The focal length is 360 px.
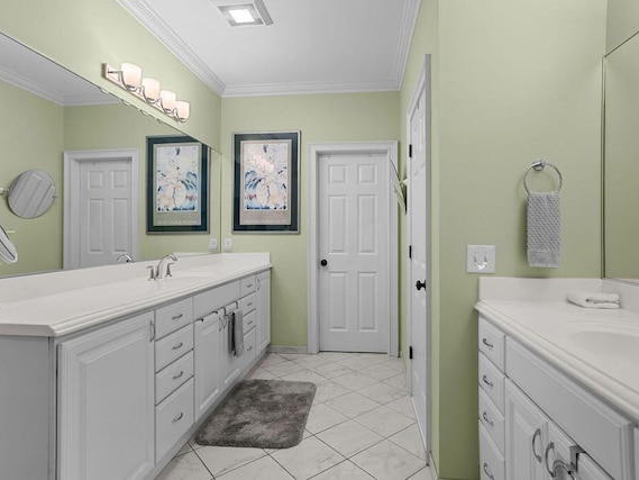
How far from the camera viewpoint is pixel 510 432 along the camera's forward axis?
3.90ft

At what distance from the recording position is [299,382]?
2.88m

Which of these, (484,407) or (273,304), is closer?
(484,407)

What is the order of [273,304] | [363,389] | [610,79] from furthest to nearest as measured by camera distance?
[273,304] > [363,389] > [610,79]

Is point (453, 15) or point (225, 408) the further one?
point (225, 408)

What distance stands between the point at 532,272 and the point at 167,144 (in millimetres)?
2639

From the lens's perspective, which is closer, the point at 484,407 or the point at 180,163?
the point at 484,407

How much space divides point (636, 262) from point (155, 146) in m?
2.86

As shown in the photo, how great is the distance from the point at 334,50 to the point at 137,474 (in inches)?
118

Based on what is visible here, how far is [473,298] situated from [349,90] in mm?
2626

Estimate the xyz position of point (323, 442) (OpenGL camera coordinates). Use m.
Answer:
(0.03, -1.18, -2.07)

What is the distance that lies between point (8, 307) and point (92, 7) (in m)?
1.70

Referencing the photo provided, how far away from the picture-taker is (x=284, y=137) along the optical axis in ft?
11.7

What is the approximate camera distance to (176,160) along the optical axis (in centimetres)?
294

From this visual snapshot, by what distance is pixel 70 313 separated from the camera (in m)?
1.32

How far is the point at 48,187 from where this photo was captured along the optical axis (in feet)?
5.74

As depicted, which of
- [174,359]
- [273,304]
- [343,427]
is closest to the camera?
[174,359]

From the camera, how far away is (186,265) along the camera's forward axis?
2.99 meters

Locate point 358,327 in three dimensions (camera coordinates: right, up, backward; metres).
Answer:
(0.41, -0.90, -3.62)

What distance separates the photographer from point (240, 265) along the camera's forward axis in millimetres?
3341

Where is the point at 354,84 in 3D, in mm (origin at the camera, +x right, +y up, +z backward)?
(345, 1513, -3458)

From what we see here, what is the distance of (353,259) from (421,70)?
2045 mm

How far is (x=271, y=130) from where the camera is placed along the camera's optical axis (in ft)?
11.8
